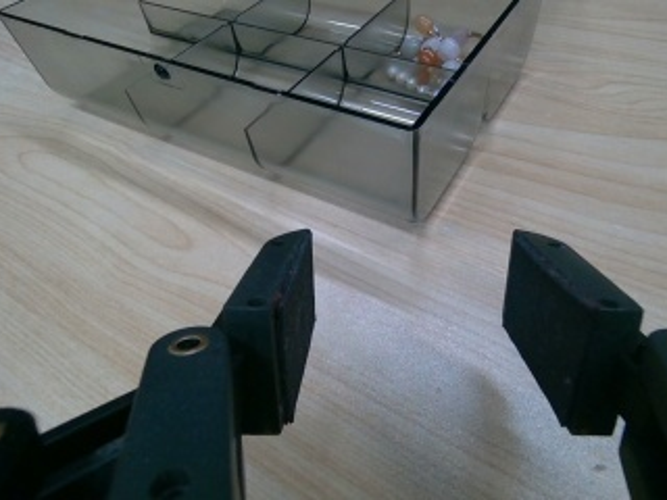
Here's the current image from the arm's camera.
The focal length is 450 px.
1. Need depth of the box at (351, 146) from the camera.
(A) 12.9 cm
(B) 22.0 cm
A
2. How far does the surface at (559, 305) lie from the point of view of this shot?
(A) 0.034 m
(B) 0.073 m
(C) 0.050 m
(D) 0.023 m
B
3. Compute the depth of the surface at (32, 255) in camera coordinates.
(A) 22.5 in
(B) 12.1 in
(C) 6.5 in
C
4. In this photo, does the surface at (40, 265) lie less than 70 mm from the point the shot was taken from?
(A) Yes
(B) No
B
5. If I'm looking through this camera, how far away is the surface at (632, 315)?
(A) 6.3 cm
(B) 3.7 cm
A
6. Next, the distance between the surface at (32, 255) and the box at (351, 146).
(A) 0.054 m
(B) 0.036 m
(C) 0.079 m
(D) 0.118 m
D
